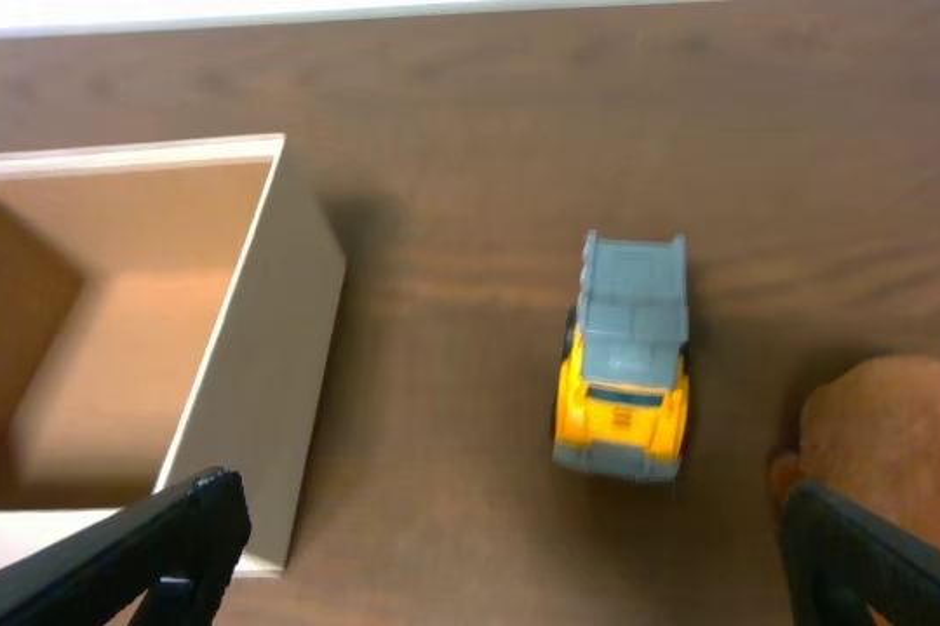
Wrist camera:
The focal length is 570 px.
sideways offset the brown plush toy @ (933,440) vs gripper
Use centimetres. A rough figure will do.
15 cm right
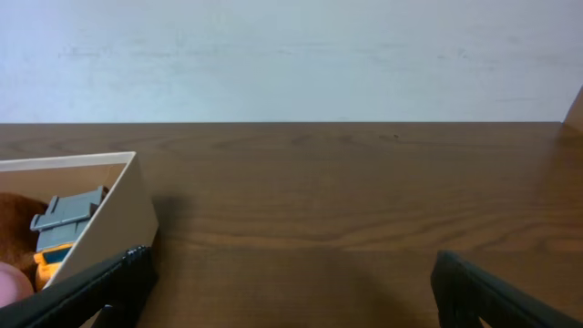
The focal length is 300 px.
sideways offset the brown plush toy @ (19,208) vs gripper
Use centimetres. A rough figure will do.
25 cm left
